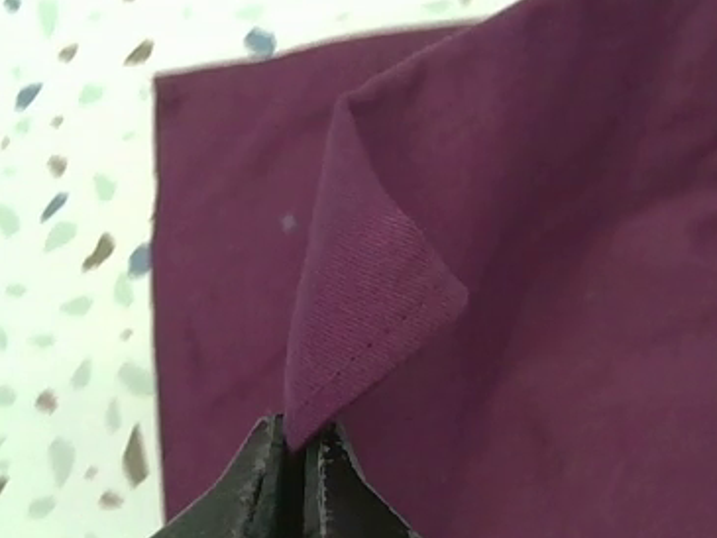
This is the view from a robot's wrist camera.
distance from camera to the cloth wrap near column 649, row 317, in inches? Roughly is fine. The cloth wrap near column 649, row 317 appears at a camera distance of 12 in.
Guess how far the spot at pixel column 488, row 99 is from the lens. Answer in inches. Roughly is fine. From the viewpoint of this photo, the spot at pixel column 488, row 99 is 11 in away.
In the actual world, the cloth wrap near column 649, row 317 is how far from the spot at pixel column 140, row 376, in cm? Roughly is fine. The cloth wrap near column 649, row 317 and the spot at pixel column 140, row 376 sit about 22 cm from each other.
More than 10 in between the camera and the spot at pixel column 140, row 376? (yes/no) Yes
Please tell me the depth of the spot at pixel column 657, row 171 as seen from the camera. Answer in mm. The camera sees the spot at pixel column 657, row 171 at a depth of 294 mm.
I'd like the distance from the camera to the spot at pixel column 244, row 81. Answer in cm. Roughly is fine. The spot at pixel column 244, row 81 sits 35 cm from the camera.
